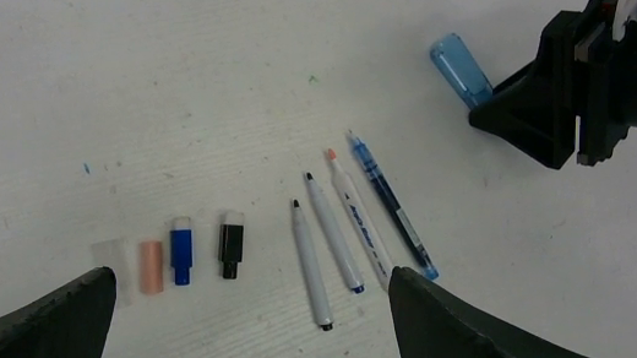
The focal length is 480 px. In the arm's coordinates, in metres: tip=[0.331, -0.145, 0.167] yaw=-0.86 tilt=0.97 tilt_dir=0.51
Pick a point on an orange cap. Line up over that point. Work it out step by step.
Orange cap: at (152, 247)
Spot straight below the gripper: (196, 256)
Error right in the image ≈ -0.027 m
Error up in the image ≈ 0.006 m
Image right, in the arm's axes = (cos(yaw), sin(yaw)) = (cos(-0.86), sin(-0.86)) = (0.652, -0.758)
Image up, in the arm's axes = (-sin(yaw), cos(yaw)) = (0.758, 0.652)
Move = error right × image right + error up × image up = -0.027 × (0.652, -0.758) + 0.006 × (0.758, 0.652) = (-0.013, 0.024) m
Target = tip + move = (0.331, -0.145) + (-0.013, 0.024) = (0.318, -0.121) m
Length of the move = √((-0.013)² + 0.024²) = 0.027 m
Already lined up (within 0.02 m)? 0.027 ≥ 0.02, so no
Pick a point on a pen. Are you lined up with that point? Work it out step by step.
Pen: at (363, 152)
Spot straight below the gripper: (196, 256)
Error right in the image ≈ 0.113 m
Error up in the image ≈ 0.070 m
Image right, in the arm's axes = (cos(yaw), sin(yaw)) = (cos(-0.86), sin(-0.86)) = (0.652, -0.758)
Image up, in the arm's axes = (-sin(yaw), cos(yaw)) = (0.758, 0.652)
Move = error right × image right + error up × image up = 0.113 × (0.652, -0.758) + 0.070 × (0.758, 0.652) = (0.127, -0.040) m
Target = tip + move = (0.331, -0.145) + (0.127, -0.040) = (0.458, -0.185) m
Length of the move = √(0.127² + (-0.040)²) = 0.133 m
Lined up (within 0.02 m)? 0.133 ≥ 0.02, so no
